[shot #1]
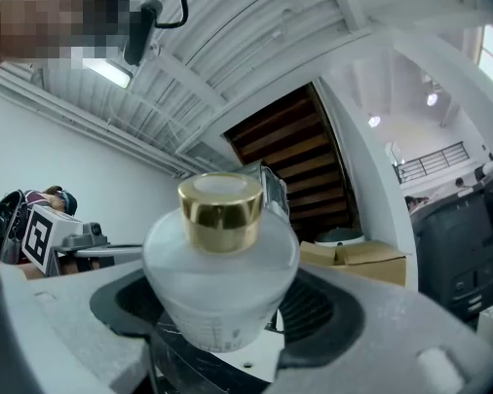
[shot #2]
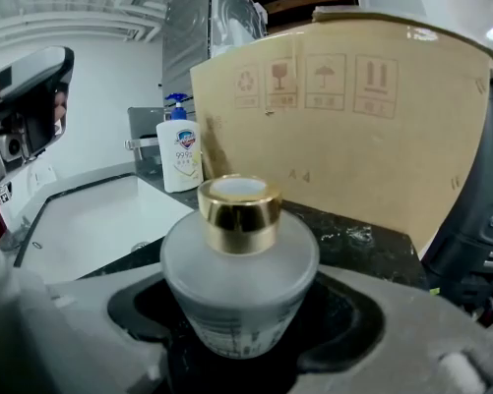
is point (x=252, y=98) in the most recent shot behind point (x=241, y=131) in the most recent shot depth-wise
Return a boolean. false
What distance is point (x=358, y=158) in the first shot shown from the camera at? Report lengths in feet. 3.7 ft.
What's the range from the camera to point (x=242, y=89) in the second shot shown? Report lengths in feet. Close to 0.7 ft.
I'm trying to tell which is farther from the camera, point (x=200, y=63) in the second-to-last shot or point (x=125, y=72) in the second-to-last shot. It's point (x=200, y=63) in the second-to-last shot.
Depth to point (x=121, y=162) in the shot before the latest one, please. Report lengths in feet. It's about 5.9 ft away.
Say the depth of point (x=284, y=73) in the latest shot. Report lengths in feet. Roughly 0.5 ft from the viewpoint.
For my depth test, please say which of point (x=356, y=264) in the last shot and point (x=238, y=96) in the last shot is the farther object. Looks like point (x=238, y=96) in the last shot.
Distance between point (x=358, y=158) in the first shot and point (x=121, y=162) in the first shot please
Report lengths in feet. They're about 10.1 ft apart.
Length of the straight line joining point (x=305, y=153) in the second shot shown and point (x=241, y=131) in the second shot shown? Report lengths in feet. Roughly 0.4 ft.
